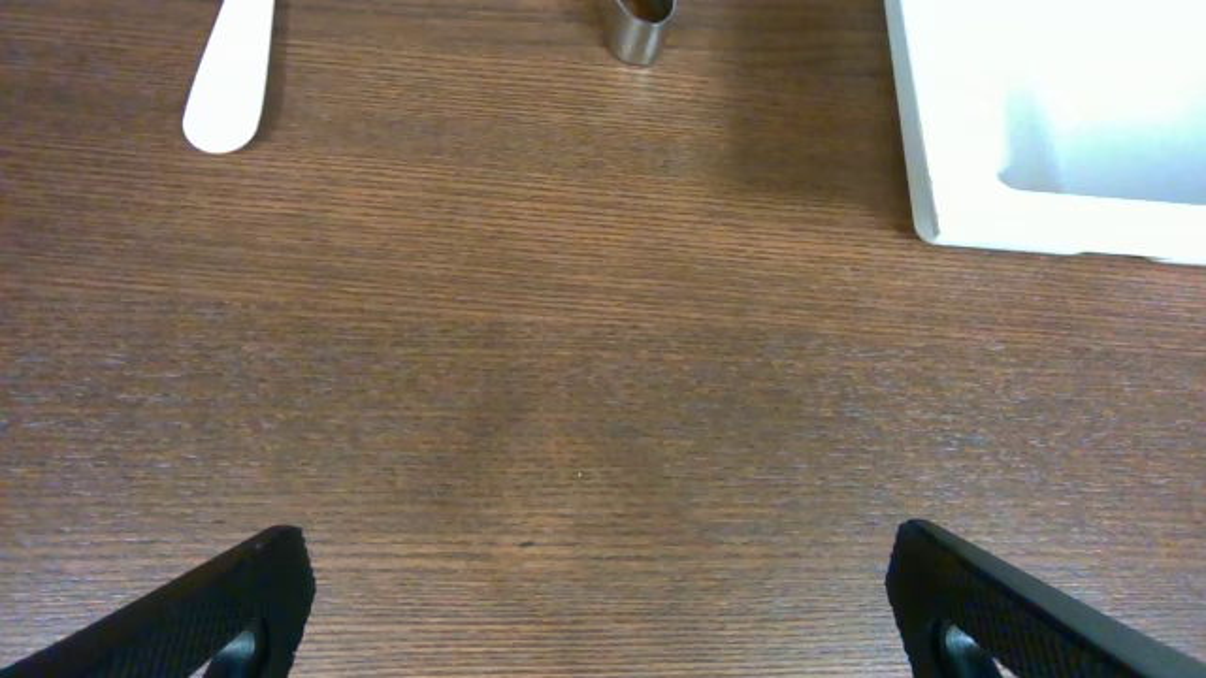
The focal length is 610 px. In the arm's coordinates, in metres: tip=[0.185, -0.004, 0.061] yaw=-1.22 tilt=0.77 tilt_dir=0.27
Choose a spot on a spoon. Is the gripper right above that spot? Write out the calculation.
Spoon: at (223, 106)
Spot straight below the gripper: (578, 549)
Error right in the image ≈ -0.117 m
Error up in the image ≈ 0.132 m
Image right, in the arm's axes = (cos(yaw), sin(yaw)) = (cos(-1.22), sin(-1.22)) = (0.344, -0.939)
Image up, in the arm's axes = (-sin(yaw), cos(yaw)) = (0.939, 0.344)
Move = error right * image right + error up * image up = -0.117 * (0.344, -0.939) + 0.132 * (0.939, 0.344) = (0.084, 0.155) m
Target = tip + move = (0.185, -0.004) + (0.084, 0.155) = (0.269, 0.151) m
Distance to move = sqrt(0.084^2 + 0.155^2) = 0.176 m
Lined up (within 0.02 m)? 0.176 >= 0.02, so no
